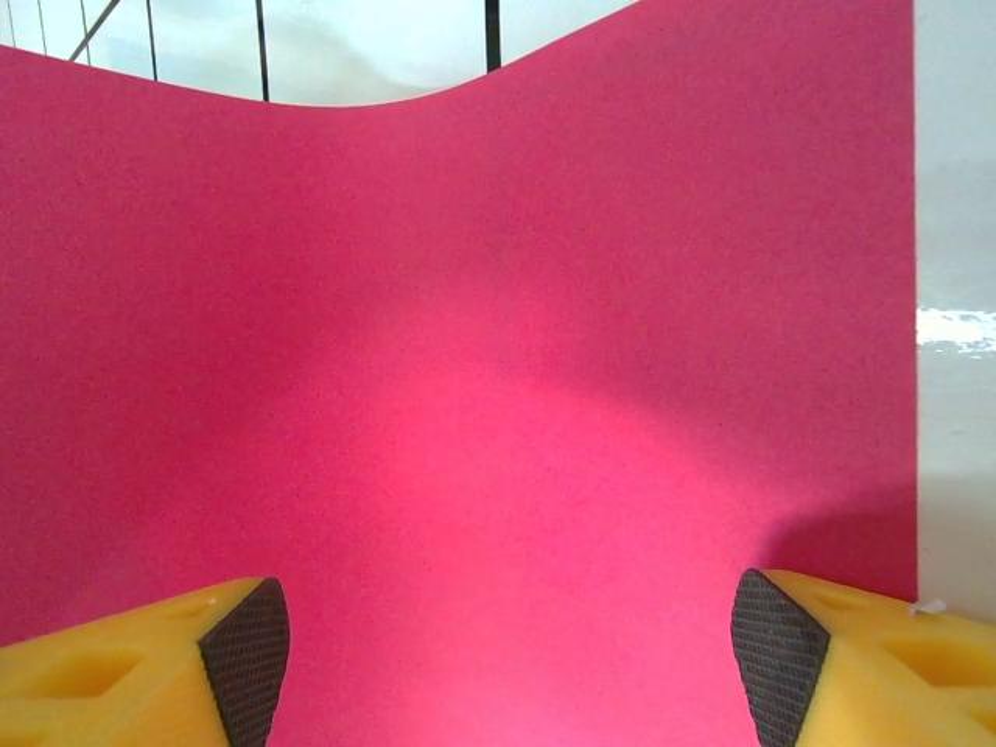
<question>Tell me how to nudge the arm so it's aiming right at the pink sheet at 514,357. (Unit: centimetres)</question>
<answer>0.1 cm to the right and 2.0 cm up, then it's aligned.</answer>
<question>how far do the fingers have to go forward to get to the pink sheet at 514,357
(Unit: centimetres)</question>
<answer>Looks like 4.7 cm.</answer>
